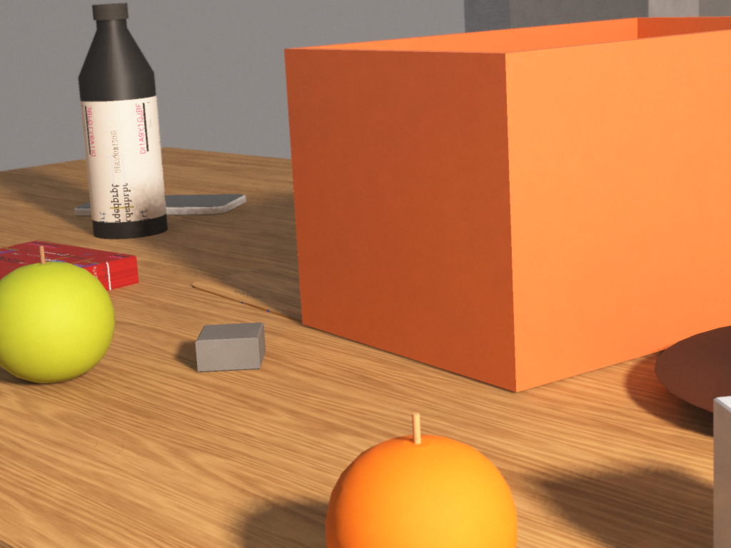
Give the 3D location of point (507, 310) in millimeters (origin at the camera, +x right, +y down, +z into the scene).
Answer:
(72, 18, 685)

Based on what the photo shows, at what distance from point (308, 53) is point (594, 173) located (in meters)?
0.194

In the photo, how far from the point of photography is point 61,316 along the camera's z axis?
0.726 meters

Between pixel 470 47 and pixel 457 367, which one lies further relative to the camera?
pixel 470 47

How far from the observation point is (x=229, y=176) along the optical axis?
1.528 m

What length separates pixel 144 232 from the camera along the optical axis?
1186mm

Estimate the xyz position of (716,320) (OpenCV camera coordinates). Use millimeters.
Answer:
(199, 27, 772)

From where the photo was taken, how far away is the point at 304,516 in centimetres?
55.0

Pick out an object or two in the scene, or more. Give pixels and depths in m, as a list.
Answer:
- bottle [121,132]: 1.163 m

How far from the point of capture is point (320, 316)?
2.727 ft

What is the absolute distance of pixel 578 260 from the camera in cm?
70.2

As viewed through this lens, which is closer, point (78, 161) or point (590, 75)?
point (590, 75)

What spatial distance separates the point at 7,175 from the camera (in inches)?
64.80

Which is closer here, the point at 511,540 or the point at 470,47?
the point at 511,540

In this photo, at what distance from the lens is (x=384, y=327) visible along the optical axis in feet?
2.550

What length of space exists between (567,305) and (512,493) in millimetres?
165

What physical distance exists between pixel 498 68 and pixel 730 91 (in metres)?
0.165

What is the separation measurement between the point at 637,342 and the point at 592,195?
9.0cm
